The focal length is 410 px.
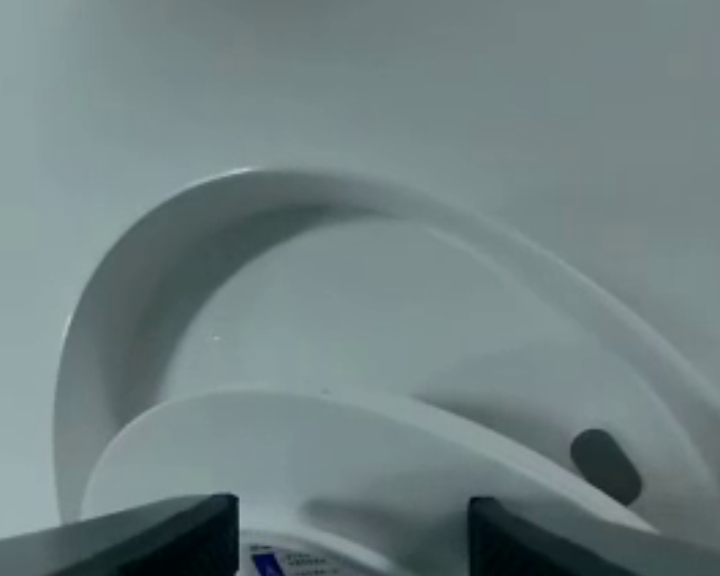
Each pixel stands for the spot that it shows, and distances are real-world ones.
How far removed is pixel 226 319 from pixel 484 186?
14.6 centimetres

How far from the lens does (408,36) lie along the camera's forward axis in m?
0.19

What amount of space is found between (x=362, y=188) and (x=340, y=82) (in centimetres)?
7.4

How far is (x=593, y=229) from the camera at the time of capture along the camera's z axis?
0.575ft

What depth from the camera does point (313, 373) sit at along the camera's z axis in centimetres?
19.9

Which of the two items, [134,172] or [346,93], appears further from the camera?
[134,172]

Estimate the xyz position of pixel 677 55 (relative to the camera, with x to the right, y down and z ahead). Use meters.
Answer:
(0.153, -0.112, 0.155)

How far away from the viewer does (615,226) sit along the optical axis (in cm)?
17.3

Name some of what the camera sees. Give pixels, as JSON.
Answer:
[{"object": "seat", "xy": [292, 455]}]

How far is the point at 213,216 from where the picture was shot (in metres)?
0.17

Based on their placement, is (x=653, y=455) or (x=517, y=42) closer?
(x=653, y=455)

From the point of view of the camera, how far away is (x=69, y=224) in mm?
243

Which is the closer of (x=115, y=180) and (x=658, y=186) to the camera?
(x=658, y=186)

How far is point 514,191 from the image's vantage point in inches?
7.19

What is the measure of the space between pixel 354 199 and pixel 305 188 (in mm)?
21

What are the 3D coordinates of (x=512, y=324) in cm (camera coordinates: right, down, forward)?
(6.4, 1.5, 16.8)

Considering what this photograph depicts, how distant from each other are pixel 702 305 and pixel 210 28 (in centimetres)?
29.8

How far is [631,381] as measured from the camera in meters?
0.15
